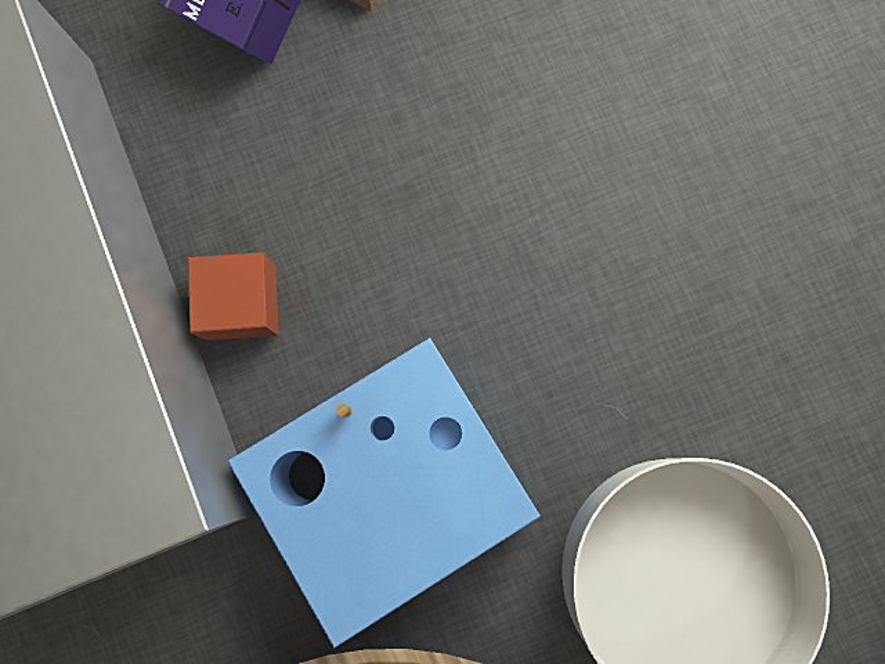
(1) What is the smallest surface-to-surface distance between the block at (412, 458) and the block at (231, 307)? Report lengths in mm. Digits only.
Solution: 39
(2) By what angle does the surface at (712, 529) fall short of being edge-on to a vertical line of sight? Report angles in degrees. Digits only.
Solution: 90
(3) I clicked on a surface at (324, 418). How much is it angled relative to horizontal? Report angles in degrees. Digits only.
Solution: 0
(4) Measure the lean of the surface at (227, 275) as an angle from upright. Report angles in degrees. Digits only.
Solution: 90
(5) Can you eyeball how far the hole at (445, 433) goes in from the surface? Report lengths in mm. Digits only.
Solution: 7
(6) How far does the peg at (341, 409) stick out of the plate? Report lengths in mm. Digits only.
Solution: 13
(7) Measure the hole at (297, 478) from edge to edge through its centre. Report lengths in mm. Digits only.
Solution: 20
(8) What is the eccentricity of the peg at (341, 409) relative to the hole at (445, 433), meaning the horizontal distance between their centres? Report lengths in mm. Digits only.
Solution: 38
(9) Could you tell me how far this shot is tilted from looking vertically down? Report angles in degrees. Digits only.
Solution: 8
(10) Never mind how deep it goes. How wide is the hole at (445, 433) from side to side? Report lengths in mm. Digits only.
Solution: 12
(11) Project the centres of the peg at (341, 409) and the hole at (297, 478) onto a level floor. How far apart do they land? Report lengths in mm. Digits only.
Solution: 30
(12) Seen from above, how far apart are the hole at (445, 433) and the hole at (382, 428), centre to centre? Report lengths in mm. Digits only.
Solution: 24
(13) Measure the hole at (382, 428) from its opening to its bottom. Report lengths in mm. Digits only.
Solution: 11
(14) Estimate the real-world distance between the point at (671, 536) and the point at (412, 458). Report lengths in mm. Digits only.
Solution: 111
